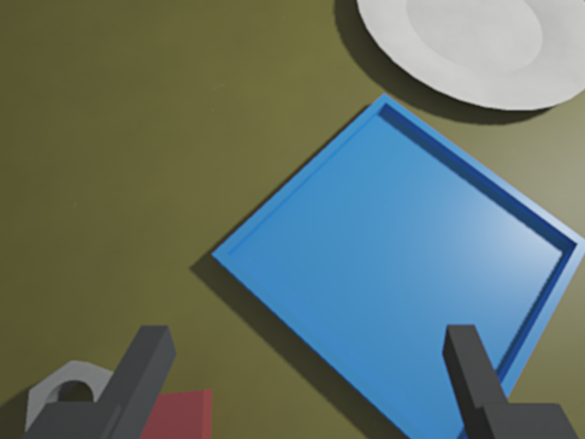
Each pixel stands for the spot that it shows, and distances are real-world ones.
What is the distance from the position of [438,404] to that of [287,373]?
97 millimetres

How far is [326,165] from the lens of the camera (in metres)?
0.30

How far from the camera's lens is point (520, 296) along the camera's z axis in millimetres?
264

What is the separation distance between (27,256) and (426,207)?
27.7 centimetres

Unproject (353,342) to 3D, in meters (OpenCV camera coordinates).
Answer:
(0.040, 0.079, 0.248)

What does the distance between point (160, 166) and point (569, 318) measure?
1.048 feet

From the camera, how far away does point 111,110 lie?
311 millimetres

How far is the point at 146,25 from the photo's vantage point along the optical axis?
0.35 meters

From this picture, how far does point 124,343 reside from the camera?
246 mm

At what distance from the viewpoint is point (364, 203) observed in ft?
0.94

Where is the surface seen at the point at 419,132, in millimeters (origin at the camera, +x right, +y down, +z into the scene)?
(107, -73, 311)

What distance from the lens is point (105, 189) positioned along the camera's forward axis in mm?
285

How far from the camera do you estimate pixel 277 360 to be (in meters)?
0.24
